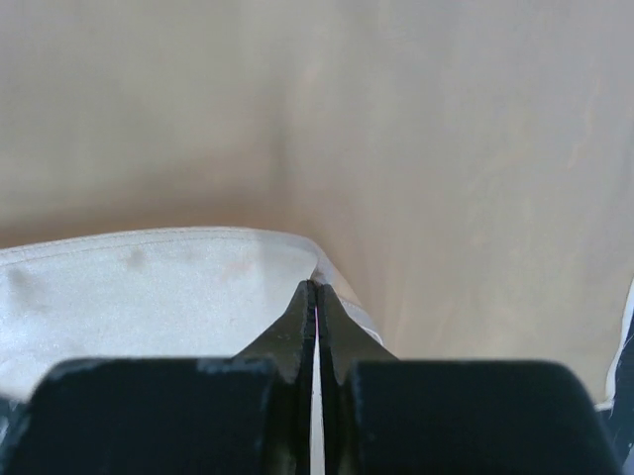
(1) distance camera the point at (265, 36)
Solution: 16.0 centimetres.
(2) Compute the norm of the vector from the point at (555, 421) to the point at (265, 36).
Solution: 16.9 centimetres.
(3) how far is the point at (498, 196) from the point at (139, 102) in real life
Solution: 19.5 centimetres.
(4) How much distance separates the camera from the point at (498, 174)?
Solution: 22.2 centimetres.
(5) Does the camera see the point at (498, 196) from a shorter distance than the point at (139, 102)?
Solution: No.
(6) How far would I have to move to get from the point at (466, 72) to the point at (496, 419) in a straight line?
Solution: 20.0 centimetres.
